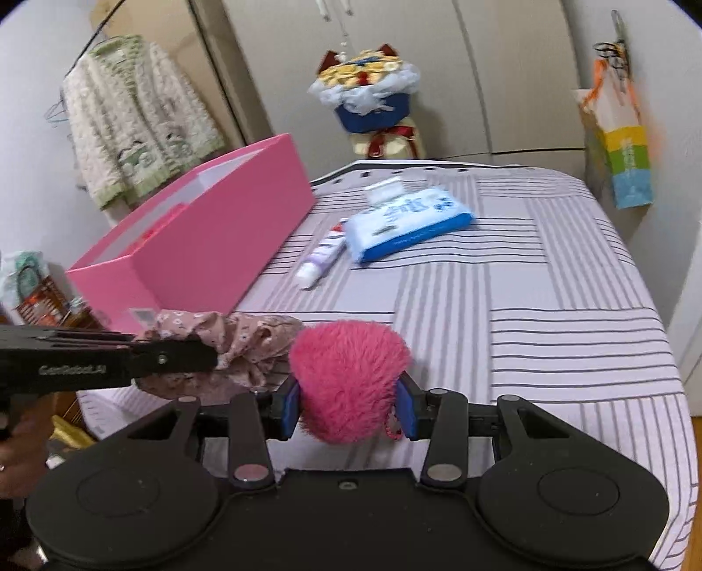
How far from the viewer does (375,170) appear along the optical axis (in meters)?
0.525

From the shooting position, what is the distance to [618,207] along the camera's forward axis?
1.653 ft

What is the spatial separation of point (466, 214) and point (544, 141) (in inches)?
34.01

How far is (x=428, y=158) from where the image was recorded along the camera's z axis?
0.959 m

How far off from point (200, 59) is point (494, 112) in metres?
1.121

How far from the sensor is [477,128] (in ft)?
2.823

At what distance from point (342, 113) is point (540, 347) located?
0.742 metres

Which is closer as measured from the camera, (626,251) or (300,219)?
(626,251)

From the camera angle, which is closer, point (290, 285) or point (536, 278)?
point (536, 278)

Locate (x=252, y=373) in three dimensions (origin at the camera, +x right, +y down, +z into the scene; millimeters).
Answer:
(-61, 45, 204)

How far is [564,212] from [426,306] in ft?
0.687

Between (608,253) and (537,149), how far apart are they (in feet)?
2.835

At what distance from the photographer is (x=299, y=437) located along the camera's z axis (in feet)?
0.596

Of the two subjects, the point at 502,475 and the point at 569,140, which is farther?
the point at 569,140

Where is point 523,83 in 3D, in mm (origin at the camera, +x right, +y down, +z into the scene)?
(536, -671, 715)

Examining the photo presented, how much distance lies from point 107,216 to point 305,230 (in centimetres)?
93.1

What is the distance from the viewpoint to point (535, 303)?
20.8 centimetres

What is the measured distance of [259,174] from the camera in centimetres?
34.2

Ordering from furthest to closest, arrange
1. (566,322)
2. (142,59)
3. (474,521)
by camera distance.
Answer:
(142,59)
(566,322)
(474,521)

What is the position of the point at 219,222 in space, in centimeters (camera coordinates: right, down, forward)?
(-12.2, -7.9, 28.9)

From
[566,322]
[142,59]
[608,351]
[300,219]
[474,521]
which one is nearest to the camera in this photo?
[474,521]

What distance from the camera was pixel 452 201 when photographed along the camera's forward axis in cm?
29.5

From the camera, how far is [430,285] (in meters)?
0.256
